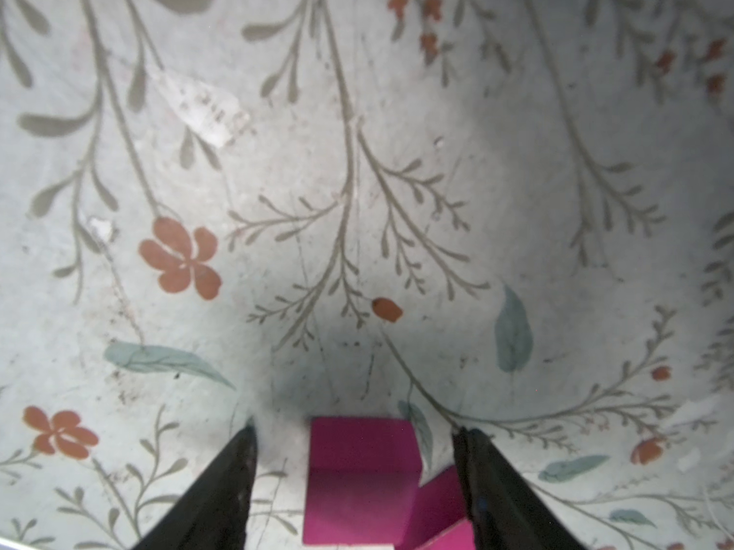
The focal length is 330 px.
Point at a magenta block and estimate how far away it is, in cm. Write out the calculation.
Pixel: (364, 476)
Endpoints: (308, 478), (417, 487)
Size in the image = √((417 - 308)² + (487 - 478)²) = 109 px
Real size ≈ 2.9 cm
Depth = focal length · real size / size in the image = 330 · 2.9 / 109 = 8.8 cm
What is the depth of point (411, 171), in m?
0.069
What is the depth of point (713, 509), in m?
0.125
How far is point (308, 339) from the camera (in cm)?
8.3
